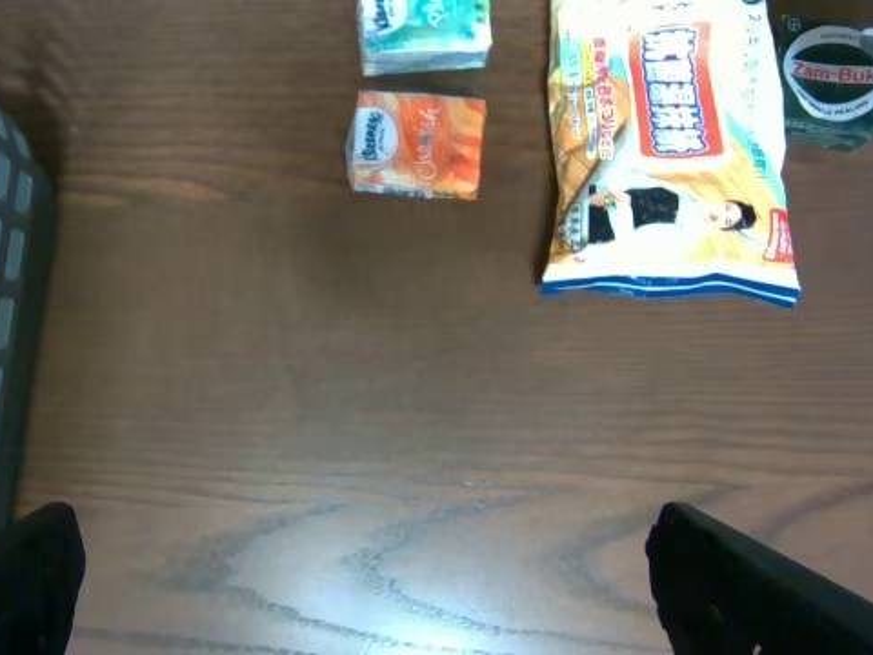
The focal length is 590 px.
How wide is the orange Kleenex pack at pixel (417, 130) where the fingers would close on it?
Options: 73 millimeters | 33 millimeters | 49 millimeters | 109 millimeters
73 millimeters
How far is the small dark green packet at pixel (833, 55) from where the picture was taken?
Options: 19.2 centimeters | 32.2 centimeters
32.2 centimeters
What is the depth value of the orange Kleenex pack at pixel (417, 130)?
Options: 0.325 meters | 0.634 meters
0.325 meters
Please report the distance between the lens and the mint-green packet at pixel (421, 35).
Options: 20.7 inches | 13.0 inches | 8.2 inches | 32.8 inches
13.0 inches
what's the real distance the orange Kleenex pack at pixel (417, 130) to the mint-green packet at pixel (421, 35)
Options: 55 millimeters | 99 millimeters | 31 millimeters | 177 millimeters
55 millimeters
